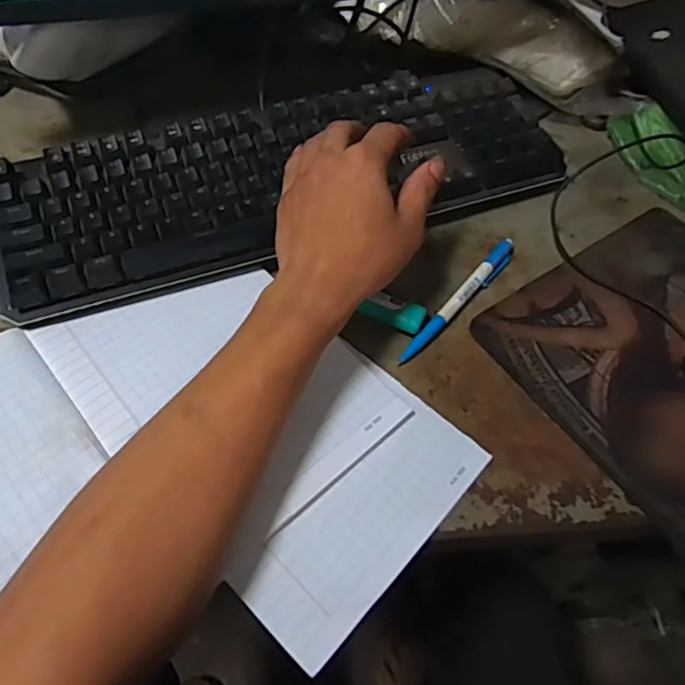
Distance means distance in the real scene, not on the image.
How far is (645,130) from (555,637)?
18.35 inches

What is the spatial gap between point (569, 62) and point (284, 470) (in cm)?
44.9

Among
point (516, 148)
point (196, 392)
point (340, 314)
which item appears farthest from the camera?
point (516, 148)

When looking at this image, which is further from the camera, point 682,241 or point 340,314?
point 682,241

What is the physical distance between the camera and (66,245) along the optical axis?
1.171 feet

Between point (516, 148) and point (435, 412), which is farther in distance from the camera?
point (516, 148)

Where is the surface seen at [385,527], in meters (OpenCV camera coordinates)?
(0.023, 0.101, 0.324)

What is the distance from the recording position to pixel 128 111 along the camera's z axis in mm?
487

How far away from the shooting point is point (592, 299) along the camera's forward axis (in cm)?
41.9

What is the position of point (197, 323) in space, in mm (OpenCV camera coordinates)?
(-96, -12, 369)

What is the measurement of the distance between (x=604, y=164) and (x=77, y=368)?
0.454m

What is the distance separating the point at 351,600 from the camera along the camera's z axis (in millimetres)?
307

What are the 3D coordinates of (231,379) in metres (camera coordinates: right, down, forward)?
(-0.056, 0.018, 0.287)

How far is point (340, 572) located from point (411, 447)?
8.1 cm

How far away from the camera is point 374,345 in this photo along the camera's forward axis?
387 millimetres

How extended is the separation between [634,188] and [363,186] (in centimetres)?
29.2

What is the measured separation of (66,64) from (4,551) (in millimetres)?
371

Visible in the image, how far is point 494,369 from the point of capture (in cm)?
38.3

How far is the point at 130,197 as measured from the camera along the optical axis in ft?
1.259

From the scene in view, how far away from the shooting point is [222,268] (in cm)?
39.4

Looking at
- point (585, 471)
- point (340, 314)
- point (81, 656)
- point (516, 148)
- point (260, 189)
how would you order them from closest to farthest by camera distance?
point (81, 656)
point (340, 314)
point (585, 471)
point (260, 189)
point (516, 148)

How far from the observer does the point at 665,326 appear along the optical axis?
0.411m

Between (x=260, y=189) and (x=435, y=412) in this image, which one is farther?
(x=260, y=189)
